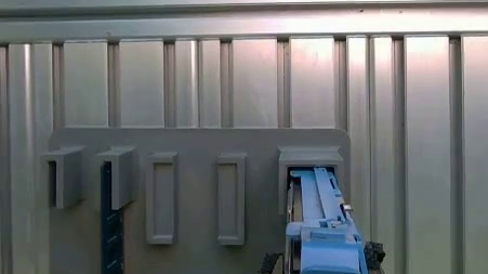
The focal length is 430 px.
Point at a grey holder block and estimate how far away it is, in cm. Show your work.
Position in the image: (231, 162)
Endpoints: (232, 154), (232, 245)
Apparent size = 245 − 154 = 91 px
Actual size ≈ 6.0 cm
Depth = focal length × actual size ÷ apparent size = 430 × 6.0 ÷ 91 = 28.4 cm
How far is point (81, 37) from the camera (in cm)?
29.6
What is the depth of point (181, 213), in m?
0.29
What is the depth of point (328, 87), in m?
0.30
